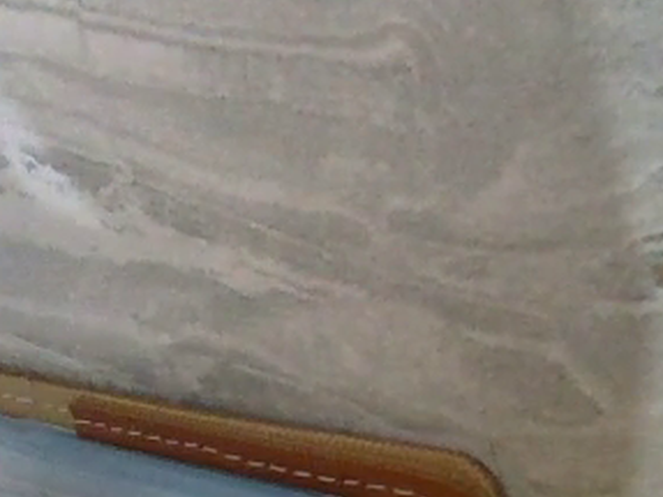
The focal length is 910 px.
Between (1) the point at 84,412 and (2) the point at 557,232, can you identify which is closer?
(2) the point at 557,232

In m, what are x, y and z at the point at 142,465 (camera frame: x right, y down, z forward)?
(-0.021, 0.025, 0.104)

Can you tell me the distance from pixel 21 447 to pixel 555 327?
0.074 m

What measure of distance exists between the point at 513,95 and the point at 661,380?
25 millimetres

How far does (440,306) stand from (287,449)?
0.025 m

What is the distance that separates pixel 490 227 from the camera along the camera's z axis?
7.3cm

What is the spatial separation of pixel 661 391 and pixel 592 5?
2.9 cm

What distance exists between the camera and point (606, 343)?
0.228 ft

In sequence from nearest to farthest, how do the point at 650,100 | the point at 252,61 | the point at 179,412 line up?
the point at 650,100 < the point at 252,61 < the point at 179,412

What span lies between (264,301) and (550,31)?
41 mm

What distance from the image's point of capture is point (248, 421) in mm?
97

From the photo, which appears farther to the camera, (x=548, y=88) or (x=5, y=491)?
(x=5, y=491)

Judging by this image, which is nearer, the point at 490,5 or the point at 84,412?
the point at 490,5

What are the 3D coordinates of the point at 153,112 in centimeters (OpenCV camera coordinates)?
(-1.7, -1.3, 9.2)

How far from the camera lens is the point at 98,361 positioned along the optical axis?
0.370 feet

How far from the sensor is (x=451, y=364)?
8.0 centimetres

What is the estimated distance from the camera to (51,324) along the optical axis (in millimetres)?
116

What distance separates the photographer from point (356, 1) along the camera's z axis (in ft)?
0.242

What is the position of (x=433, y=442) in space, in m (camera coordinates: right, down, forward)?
(0.010, 0.018, 0.084)

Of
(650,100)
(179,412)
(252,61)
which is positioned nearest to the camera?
(650,100)

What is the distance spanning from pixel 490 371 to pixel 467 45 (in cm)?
2.7

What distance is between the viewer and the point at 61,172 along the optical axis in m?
0.104

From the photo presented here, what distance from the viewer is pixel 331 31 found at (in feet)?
0.250
